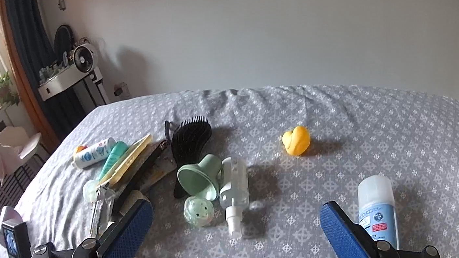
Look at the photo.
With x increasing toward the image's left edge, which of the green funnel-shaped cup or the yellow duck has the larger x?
The green funnel-shaped cup
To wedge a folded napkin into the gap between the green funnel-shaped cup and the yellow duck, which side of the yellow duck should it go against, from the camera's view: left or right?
Left
